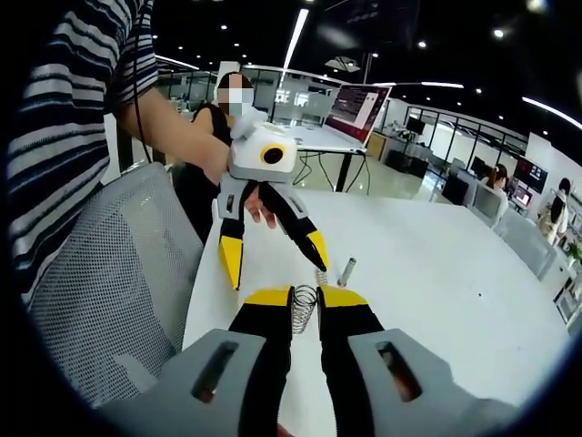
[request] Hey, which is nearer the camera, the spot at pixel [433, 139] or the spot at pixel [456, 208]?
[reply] spot at pixel [456, 208]
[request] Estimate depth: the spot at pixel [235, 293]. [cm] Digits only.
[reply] 26.0
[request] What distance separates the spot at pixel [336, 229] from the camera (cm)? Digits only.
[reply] 47.1
